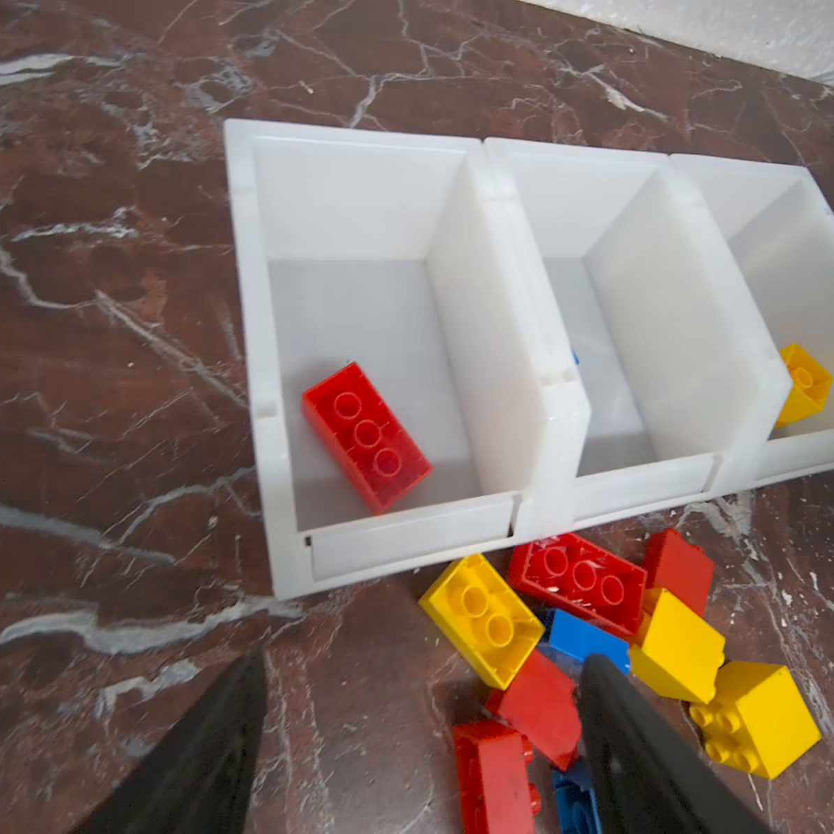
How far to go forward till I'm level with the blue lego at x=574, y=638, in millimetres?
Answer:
~83 millimetres.
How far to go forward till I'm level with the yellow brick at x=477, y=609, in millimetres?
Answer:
~92 millimetres.
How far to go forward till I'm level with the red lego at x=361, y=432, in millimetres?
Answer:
~139 millimetres.
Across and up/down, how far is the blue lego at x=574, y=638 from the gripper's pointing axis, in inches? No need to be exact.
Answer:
3 inches to the right, 4 inches down.
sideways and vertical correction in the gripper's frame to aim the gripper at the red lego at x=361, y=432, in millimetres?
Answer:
27 millimetres to the left, 22 millimetres down.
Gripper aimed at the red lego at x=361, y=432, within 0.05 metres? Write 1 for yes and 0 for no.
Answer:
1
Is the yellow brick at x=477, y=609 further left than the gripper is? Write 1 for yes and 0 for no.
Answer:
0
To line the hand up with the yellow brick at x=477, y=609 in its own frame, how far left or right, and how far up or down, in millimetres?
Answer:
27 millimetres to the right, 83 millimetres down.
